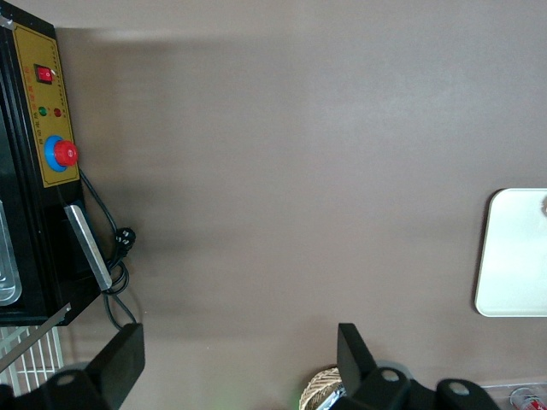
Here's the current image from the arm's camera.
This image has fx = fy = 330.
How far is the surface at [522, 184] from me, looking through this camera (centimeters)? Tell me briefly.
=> The surface at [522, 184] is at a depth of 60 centimeters.
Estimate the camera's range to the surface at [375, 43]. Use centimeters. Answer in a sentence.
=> The surface at [375, 43] appears at a camera distance of 55 centimeters.
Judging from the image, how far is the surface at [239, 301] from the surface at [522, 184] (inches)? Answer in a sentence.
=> In the real scene, the surface at [239, 301] and the surface at [522, 184] are separated by 22 inches, point to point.
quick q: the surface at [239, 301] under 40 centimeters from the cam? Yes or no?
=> No
